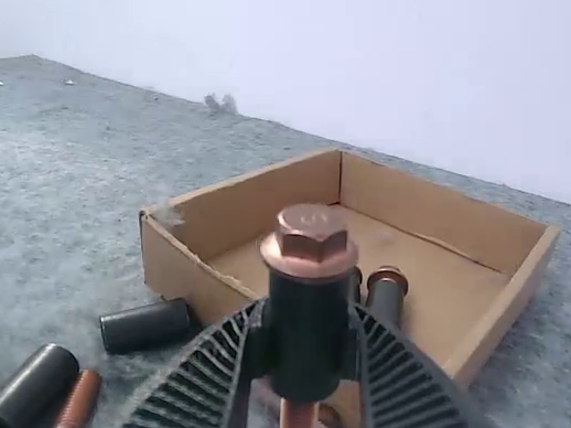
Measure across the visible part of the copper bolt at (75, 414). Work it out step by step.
True size ≈ 1.0 cm
Edge pixels: (62, 408), (87, 420)
Apparent size = √((87 - 62)² + (420 - 408)²) = 28 px
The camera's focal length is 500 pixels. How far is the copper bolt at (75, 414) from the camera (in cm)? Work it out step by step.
Depth = focal length · true size / apparent size = 500 · 1.0 / 28 = 17.9 cm
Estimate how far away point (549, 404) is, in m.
0.211
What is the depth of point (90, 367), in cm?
20.2
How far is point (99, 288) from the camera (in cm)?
24.2
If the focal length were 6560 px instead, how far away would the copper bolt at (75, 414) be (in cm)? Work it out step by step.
Depth = focal length · true size / apparent size = 6560 · 1.0 / 28 = 234.3 cm
